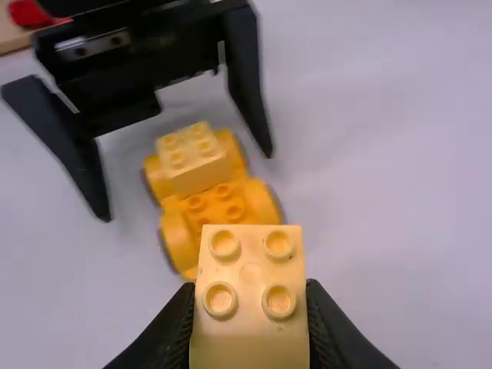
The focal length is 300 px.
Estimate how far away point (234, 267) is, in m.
0.089
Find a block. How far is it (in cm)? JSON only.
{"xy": [250, 318], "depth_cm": 8.1}
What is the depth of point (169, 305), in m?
0.076
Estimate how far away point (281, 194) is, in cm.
18.7
